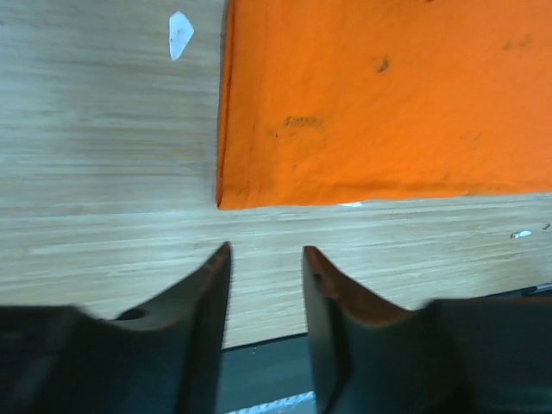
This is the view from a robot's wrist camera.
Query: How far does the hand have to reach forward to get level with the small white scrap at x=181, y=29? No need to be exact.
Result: 5 centimetres.
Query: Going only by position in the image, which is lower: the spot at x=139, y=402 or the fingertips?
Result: The spot at x=139, y=402.
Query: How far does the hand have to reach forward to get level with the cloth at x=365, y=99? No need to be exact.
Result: 7 centimetres.
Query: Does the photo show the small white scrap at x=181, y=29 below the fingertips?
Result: No.
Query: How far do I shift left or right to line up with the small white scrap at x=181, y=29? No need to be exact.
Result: 3 centimetres left.
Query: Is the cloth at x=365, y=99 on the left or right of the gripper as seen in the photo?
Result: Right.
